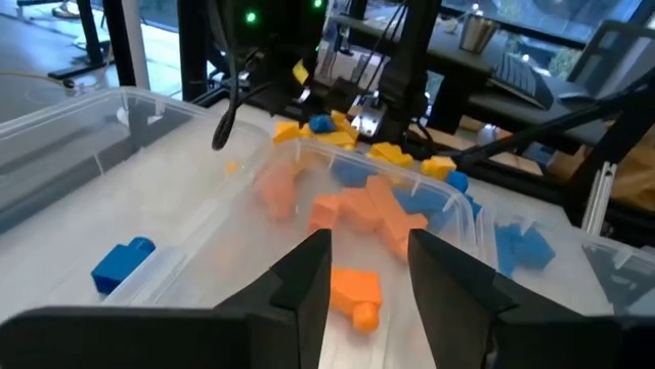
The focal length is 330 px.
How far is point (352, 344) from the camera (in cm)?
33.3
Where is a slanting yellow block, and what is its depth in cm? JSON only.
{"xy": [437, 165], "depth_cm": 60.6}
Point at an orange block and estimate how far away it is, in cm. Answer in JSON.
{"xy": [355, 291], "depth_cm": 34.3}
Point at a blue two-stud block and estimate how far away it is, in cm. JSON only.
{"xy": [126, 256], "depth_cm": 31.6}
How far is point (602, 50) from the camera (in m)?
1.512
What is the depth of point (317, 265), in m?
0.078
